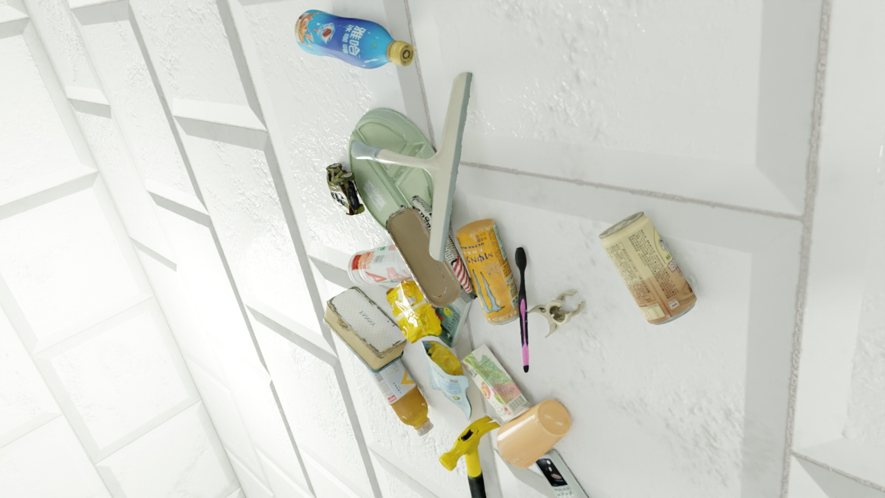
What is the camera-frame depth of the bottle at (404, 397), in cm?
128.1
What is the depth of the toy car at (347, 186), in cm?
108.7
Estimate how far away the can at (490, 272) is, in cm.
90.5
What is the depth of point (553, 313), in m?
0.85
